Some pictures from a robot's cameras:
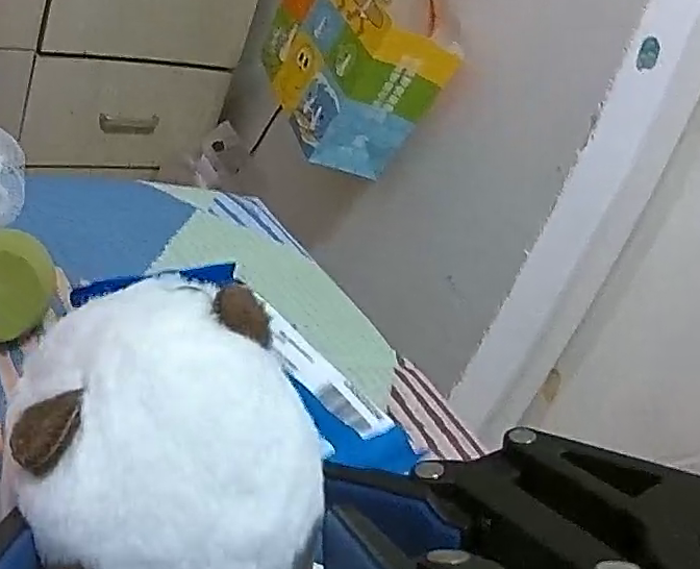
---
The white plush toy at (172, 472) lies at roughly 0.137 meters from the camera.
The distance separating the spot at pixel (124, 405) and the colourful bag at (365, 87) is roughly 0.750 meters.
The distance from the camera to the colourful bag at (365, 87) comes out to 0.847 meters.
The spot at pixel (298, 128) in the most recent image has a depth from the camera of 0.930 meters.
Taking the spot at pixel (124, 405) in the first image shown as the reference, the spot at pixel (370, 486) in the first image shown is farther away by 0.032 meters.
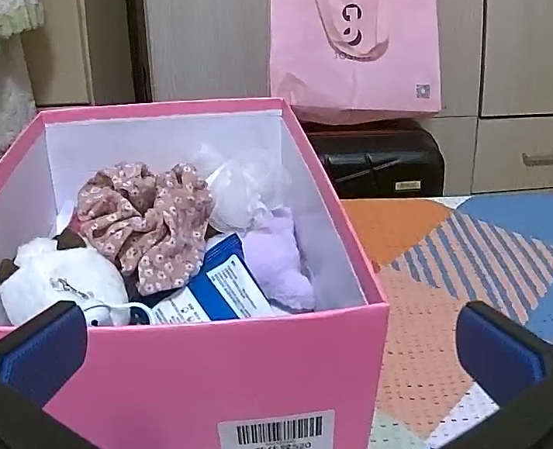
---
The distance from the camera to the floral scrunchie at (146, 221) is 0.345 meters.
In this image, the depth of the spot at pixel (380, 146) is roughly 1.016 meters.
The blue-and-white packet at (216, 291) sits 0.350 meters from the camera.
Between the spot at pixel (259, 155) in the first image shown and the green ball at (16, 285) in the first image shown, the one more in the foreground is the green ball at (16, 285) in the first image shown.
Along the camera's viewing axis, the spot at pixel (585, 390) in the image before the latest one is 0.991 meters out.
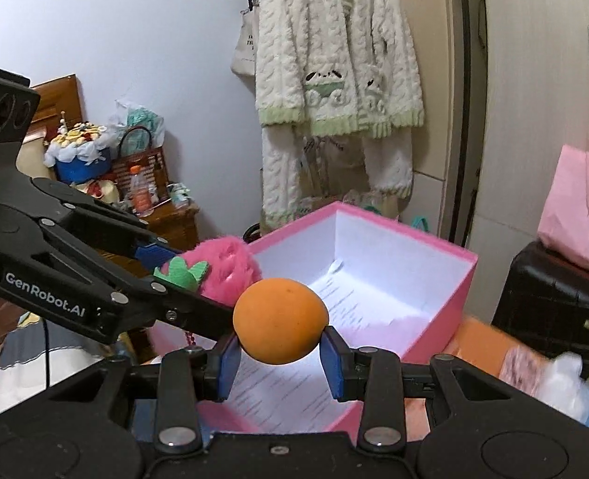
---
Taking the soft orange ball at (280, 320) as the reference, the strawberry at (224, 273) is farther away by 0.038 meters.
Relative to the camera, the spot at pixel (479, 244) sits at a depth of 1.021 meters.
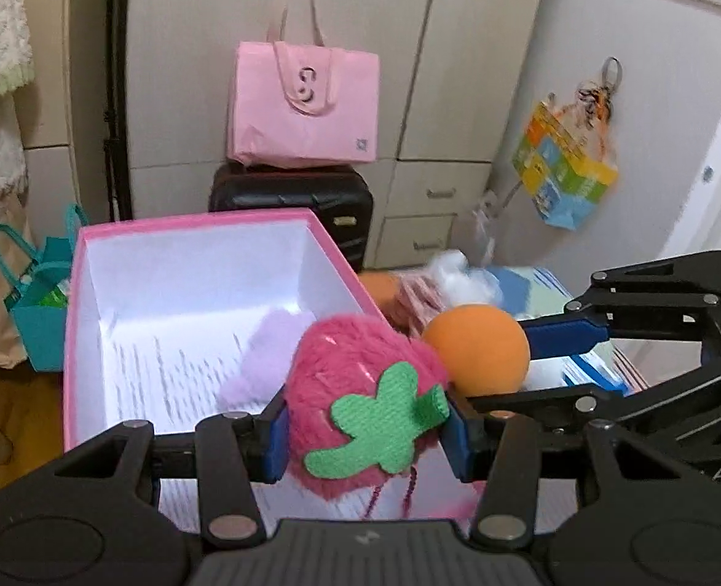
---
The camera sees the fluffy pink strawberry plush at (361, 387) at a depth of 0.134 meters.
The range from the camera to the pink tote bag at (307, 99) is 0.905 meters.
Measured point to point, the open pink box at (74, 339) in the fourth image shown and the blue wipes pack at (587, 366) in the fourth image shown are 0.459 meters apart.
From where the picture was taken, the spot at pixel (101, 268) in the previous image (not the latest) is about 0.122 meters away.
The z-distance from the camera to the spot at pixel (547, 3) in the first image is 0.783 meters.
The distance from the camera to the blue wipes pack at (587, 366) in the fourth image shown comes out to 0.435 meters.
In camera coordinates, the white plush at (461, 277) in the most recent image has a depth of 0.448 meters.
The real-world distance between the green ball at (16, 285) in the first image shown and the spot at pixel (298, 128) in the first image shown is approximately 0.699 meters.
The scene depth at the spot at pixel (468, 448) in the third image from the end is 0.068 meters.
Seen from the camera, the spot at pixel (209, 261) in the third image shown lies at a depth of 0.175 meters.
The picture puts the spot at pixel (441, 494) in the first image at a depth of 0.169 meters.
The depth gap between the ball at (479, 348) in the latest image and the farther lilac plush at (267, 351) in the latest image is 0.204 meters.
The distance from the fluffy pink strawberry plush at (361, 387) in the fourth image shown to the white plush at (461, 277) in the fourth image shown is 0.332 meters.
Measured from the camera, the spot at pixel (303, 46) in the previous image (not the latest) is 0.839 meters away.
